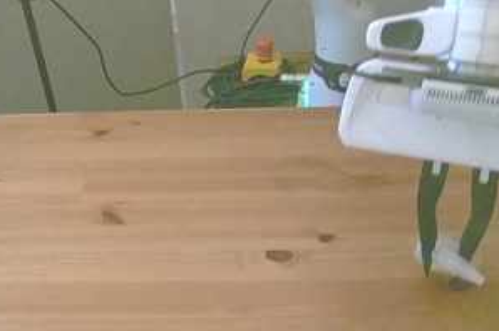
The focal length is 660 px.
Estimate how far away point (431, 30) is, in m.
0.476
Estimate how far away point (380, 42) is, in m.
0.493
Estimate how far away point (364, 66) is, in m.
0.508
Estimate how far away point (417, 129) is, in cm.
51.2
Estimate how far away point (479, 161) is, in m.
0.502
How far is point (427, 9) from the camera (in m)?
0.494
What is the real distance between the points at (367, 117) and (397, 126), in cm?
2.4
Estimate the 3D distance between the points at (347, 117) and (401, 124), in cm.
4.2
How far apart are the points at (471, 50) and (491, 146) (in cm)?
7.9
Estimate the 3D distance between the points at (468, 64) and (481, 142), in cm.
6.7
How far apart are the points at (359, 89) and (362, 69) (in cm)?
1.6
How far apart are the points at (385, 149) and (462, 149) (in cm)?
5.8
